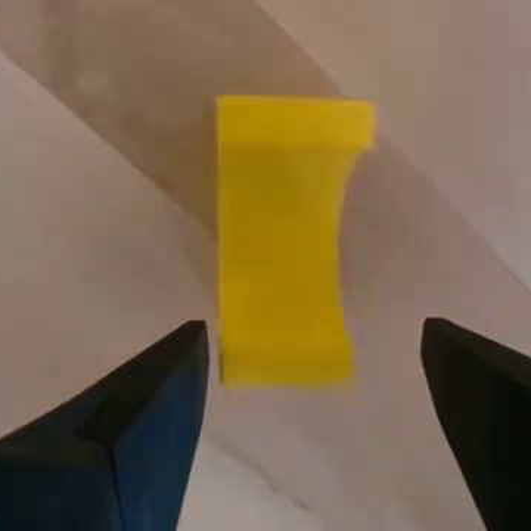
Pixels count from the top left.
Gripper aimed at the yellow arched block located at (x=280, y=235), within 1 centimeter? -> no
